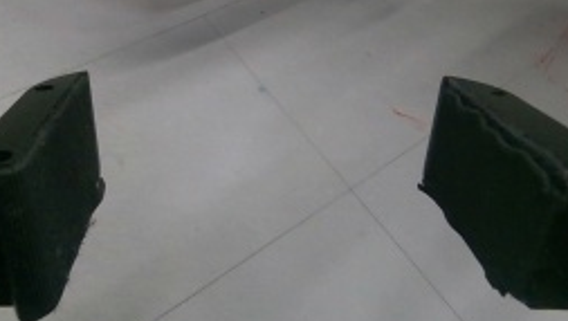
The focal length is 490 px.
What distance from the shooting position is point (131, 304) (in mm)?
137

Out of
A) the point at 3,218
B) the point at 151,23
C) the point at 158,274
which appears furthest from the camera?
the point at 151,23

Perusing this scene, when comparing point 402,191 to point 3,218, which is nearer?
point 3,218

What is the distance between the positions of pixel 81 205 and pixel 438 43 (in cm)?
17.3

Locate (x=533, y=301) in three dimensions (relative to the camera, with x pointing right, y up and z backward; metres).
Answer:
(0.042, -0.024, -0.087)

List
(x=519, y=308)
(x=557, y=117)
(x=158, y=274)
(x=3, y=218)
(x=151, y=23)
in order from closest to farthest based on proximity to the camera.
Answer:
(x=3, y=218) → (x=158, y=274) → (x=519, y=308) → (x=151, y=23) → (x=557, y=117)

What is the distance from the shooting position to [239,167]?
0.545ft

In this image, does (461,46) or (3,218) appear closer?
(3,218)

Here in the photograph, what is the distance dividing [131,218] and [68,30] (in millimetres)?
82

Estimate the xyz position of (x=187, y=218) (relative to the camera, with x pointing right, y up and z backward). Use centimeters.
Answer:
(-3.1, -1.9, -15.3)

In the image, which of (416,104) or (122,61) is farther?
(416,104)

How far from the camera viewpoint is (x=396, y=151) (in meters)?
0.184

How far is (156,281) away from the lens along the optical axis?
141 millimetres

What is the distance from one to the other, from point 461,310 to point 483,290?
11mm

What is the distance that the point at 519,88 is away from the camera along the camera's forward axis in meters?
0.214

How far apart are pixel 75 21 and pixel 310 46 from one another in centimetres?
9.4

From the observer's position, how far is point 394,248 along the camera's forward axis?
0.165 m

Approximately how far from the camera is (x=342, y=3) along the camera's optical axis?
0.216 metres

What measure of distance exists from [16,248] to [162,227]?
7.7 centimetres

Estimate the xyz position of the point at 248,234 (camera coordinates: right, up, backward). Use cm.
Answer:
(-1.2, -2.4, -15.5)

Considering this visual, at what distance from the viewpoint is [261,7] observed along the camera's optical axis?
0.672 ft

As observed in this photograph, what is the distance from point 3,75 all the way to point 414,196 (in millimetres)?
151

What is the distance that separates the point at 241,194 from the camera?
0.530ft
